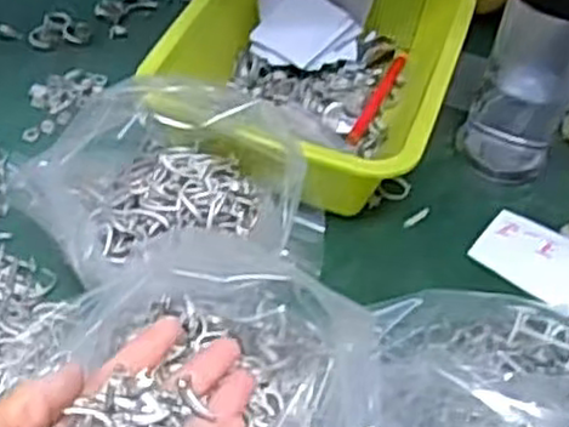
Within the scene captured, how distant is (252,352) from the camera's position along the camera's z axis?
1.461ft

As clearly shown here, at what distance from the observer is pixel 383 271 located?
579 millimetres

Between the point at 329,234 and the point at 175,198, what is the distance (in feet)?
0.394

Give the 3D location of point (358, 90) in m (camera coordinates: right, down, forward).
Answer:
(0.056, -0.095, 0.676)

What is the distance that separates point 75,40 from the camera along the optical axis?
0.695m

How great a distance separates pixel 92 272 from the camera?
49.2cm

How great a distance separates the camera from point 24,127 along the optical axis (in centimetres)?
61.3

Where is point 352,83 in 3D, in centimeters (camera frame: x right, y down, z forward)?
(5.2, -10.2, 68.2)

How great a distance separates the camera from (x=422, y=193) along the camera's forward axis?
0.623 metres

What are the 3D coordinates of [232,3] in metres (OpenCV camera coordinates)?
(-0.043, -0.167, 0.687)

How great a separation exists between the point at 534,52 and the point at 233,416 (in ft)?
1.327

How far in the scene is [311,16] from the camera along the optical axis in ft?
2.342

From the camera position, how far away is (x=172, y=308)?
460mm

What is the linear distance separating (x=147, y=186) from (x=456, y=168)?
0.813ft

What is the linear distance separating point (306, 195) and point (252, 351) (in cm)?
16.1

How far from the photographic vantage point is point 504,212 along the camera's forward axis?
0.611 meters

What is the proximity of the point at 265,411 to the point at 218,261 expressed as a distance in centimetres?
10.9
